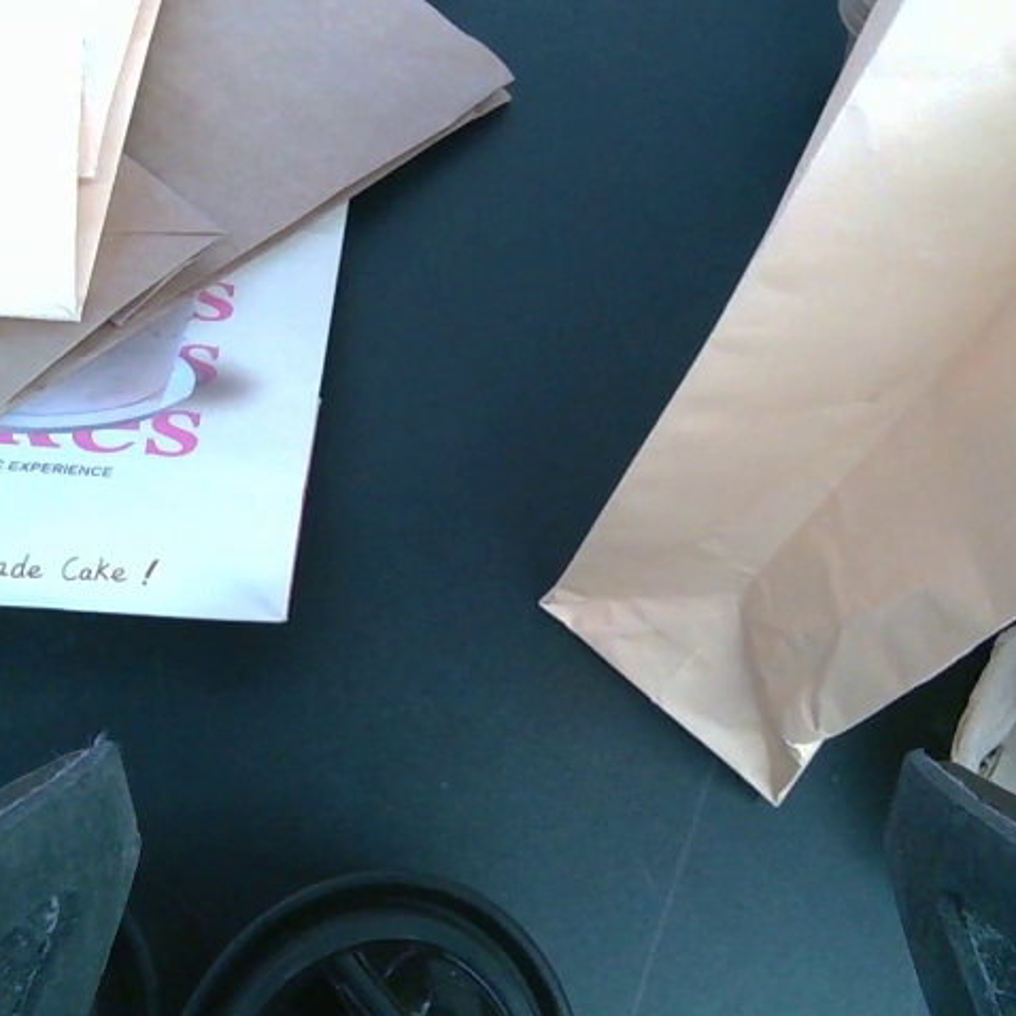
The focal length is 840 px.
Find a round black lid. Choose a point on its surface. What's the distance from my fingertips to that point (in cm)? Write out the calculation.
Where the fingertips would meet: at (513, 804), depth ≈ 9.6 cm
Round black lid: at (368, 963), depth ≈ 17.2 cm
Ahead = object depth - fingertip depth = 17.2 - 9.6 = 7.6 cm
Right of the fingertips ≈ -3.0 cm
Down from the fingertips ≈ 6.0 cm
Total distance = √(ahead² + right² + down²) = √(7.6² + (-3.0)² + 6.0²) = 10.1 cm
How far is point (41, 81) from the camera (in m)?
0.285
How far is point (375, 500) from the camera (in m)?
0.323
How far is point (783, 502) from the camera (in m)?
0.230
